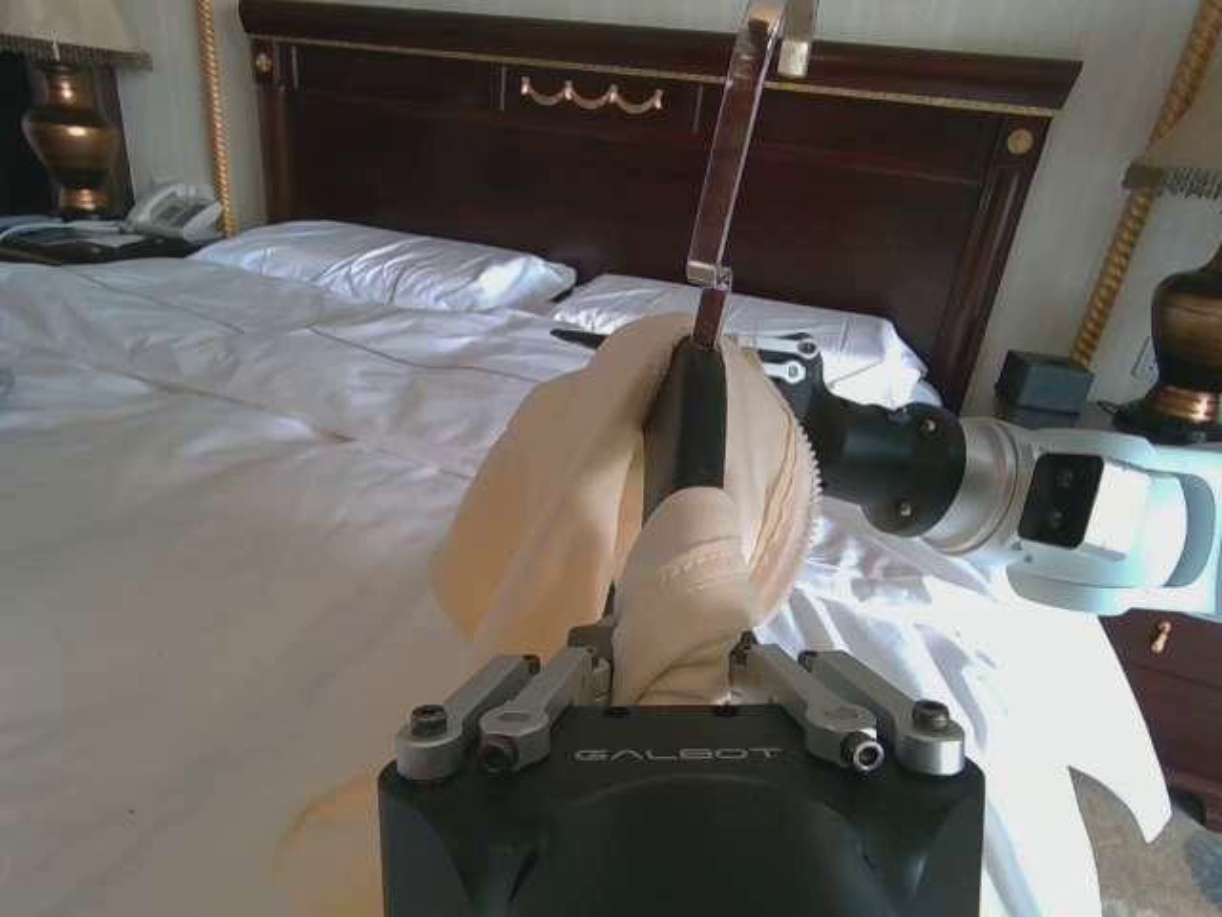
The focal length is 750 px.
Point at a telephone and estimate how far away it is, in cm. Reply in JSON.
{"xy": [180, 211], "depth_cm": 203.2}
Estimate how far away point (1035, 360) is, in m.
1.43
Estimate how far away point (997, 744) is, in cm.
57.7
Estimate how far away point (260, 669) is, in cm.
57.4
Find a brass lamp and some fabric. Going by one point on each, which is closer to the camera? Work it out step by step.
Brass lamp: at (69, 37), depth ~ 185.6 cm
Fabric: at (358, 262), depth ~ 167.8 cm
Depths: 167.8 < 185.6
Closer to the camera: fabric
